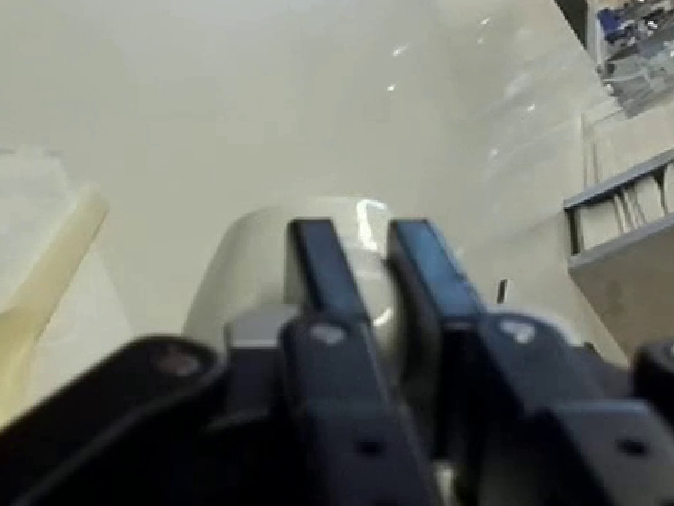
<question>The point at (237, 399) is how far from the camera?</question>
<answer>around 125 mm</answer>
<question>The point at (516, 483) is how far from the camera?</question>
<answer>around 118 mm</answer>
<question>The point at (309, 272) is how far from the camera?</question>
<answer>around 151 mm</answer>
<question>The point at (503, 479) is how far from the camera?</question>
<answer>around 123 mm</answer>
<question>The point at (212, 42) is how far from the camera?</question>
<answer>around 537 mm</answer>
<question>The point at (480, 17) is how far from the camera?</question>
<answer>around 1128 mm</answer>
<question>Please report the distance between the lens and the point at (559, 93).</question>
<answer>around 1278 mm</answer>
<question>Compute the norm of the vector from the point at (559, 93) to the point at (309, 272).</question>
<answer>around 1173 mm</answer>
